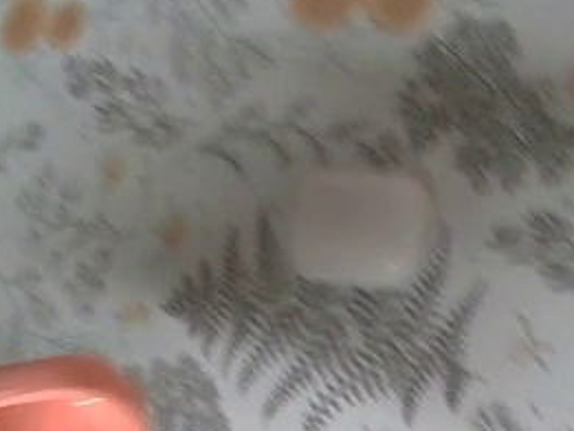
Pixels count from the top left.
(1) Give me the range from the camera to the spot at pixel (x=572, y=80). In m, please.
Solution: 0.318
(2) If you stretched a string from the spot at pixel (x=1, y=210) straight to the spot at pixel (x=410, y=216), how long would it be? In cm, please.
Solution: 27.0
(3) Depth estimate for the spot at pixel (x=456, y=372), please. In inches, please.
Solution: 12.2
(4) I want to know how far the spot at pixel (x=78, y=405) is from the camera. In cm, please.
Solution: 13.7
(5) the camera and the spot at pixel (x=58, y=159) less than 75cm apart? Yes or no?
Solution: yes
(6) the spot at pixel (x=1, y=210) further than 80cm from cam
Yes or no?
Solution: no
